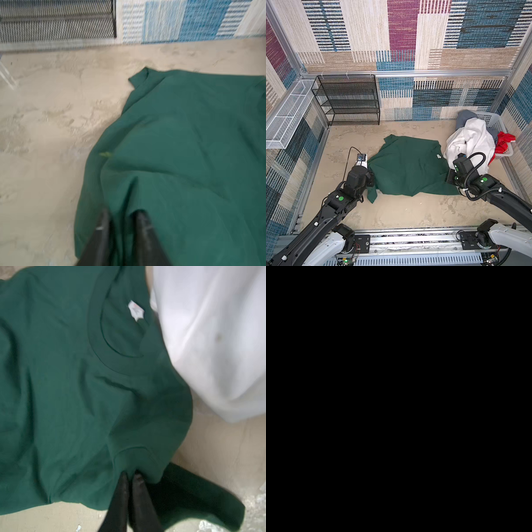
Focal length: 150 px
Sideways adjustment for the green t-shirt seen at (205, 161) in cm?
right by 15

